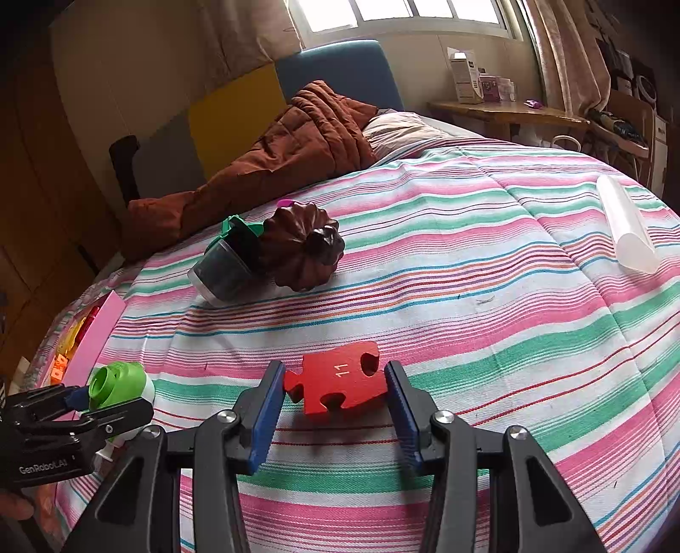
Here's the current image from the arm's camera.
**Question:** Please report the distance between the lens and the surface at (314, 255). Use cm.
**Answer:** 15.4

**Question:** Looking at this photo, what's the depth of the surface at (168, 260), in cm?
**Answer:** 33.6

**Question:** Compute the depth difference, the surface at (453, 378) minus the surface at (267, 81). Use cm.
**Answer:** -53.3

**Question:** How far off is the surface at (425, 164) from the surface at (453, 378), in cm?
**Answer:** 30.3

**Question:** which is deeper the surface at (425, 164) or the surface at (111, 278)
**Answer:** surface at (111, 278)

